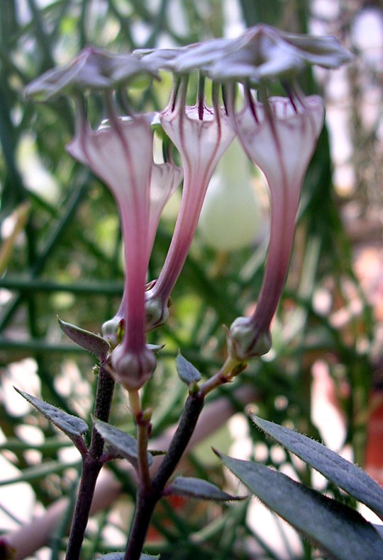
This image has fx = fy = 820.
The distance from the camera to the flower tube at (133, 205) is 12 centimeters.
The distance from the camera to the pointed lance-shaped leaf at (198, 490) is 12 centimeters.
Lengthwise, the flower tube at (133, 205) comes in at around 4 centimeters.
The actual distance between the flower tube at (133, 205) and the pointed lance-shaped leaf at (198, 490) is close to 4 centimeters.
